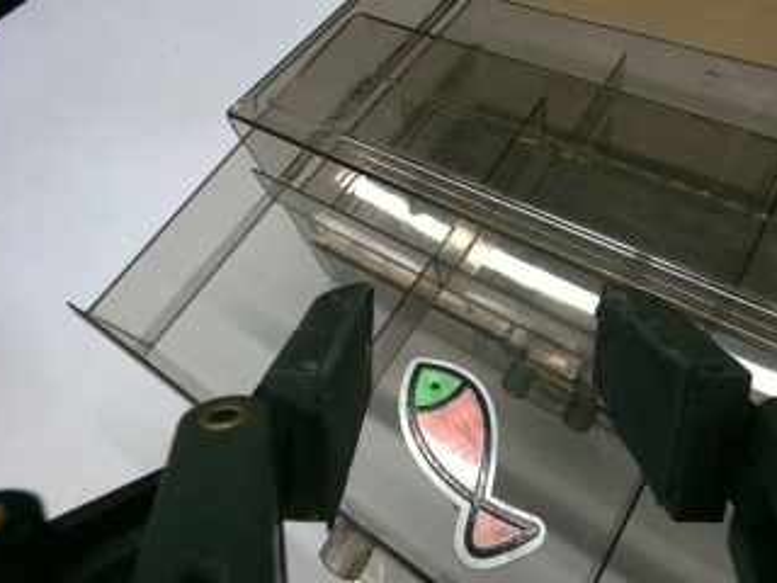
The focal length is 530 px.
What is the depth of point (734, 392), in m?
0.07
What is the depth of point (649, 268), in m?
0.11
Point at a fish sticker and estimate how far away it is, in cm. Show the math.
Location: (462, 457)
Opposite edges: (427, 475), (496, 446)
Span in pixels = √((496 − 427)² + (475 − 446)²) = 75 px
True span ≈ 1.6 cm
Distance = focal length × true span / span in pixels = 530 × 1.6 / 75 = 11.3 cm
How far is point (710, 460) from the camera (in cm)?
7.0
